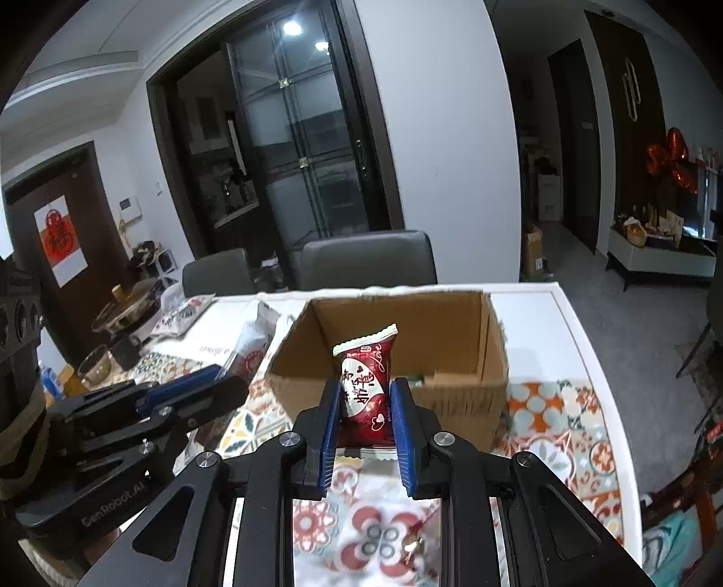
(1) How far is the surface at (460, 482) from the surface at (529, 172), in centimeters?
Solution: Straight line: 372.8 cm.
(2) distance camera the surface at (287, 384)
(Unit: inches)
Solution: 10.1 in, roughly.
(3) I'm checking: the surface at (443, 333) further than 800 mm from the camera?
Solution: no
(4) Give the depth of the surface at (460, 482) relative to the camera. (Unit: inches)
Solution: Somewhere near 2.4 in.
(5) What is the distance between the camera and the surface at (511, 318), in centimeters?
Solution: The depth is 48.7 cm.
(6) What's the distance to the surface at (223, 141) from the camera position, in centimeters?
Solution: That's 225.4 cm.
